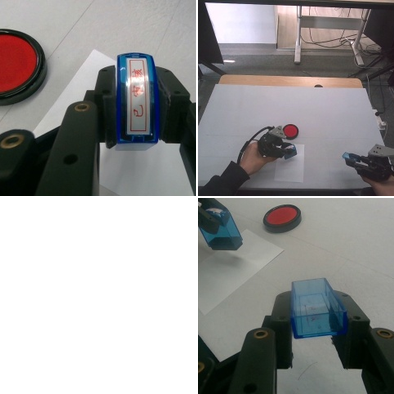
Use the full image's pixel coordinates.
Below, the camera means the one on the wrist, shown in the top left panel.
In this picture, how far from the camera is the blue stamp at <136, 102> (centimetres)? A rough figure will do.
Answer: 8
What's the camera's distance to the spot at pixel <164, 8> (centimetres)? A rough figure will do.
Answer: 21
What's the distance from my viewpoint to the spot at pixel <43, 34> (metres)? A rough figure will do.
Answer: 0.19
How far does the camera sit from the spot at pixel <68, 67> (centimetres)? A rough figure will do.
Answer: 17
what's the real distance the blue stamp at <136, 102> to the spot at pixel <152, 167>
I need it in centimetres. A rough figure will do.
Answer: 9
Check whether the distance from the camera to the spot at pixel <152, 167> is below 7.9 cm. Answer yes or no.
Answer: No
